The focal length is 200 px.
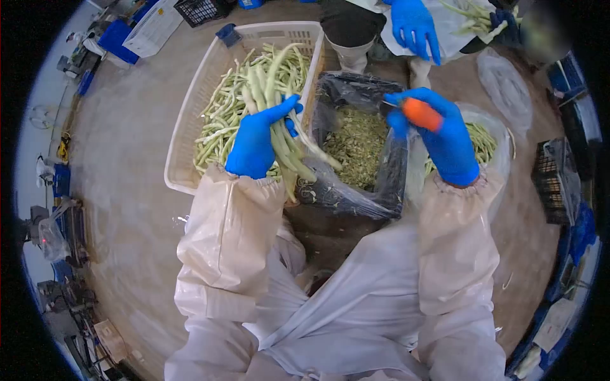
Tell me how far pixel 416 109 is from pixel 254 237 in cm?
25.0

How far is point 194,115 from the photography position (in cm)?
51.2

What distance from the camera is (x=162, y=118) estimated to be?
3.562 ft

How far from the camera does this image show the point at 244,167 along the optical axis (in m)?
0.23

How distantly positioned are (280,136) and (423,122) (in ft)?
0.63

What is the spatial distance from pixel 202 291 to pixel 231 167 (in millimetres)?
179

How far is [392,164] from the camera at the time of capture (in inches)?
21.71

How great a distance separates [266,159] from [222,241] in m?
0.12

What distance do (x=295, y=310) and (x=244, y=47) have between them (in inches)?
33.25

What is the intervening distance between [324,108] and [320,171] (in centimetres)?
20.5

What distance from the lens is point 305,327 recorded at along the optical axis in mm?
321

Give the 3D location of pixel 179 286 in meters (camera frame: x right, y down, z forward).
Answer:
(-0.187, 0.134, 0.208)

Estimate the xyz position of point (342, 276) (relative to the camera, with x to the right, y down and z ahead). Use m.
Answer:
(0.067, 0.176, 0.380)

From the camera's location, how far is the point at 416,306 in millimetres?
283

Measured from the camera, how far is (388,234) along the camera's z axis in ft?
1.31

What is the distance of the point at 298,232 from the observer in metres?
0.75

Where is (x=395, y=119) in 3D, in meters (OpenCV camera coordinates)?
(0.095, -0.083, 0.194)

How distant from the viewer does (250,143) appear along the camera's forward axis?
0.756 ft
